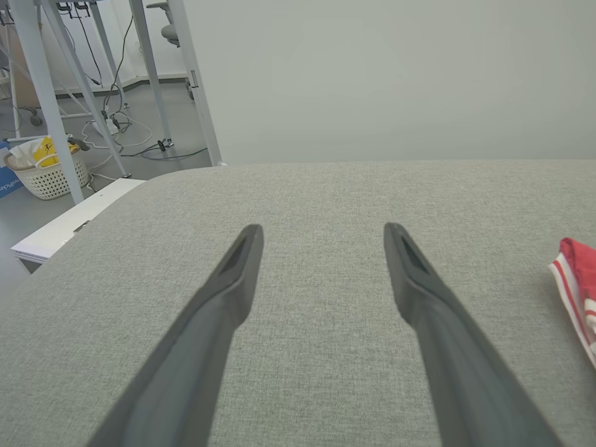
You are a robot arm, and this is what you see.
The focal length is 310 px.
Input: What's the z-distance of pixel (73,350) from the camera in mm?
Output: 231
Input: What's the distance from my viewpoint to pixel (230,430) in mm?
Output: 179
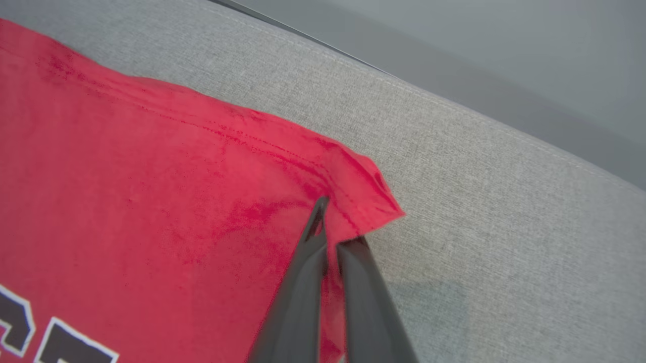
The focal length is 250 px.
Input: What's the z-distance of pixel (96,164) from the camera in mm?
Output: 159
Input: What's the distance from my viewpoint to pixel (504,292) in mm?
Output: 156
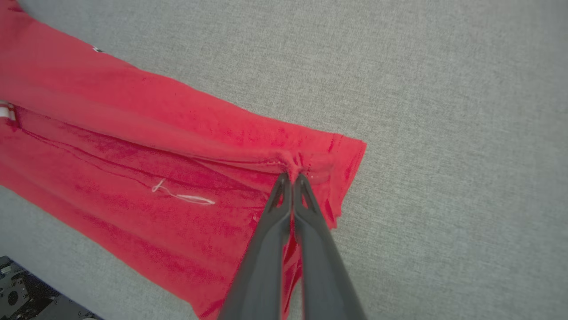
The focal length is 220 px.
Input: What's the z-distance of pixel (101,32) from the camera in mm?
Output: 202
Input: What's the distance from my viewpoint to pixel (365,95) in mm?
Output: 159
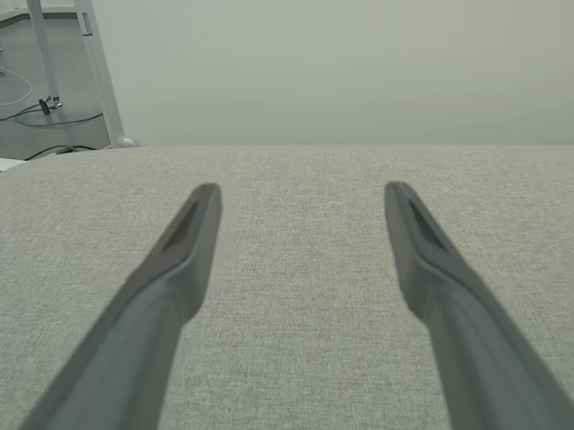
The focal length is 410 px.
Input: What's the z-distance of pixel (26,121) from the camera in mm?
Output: 1432
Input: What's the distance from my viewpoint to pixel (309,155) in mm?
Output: 421
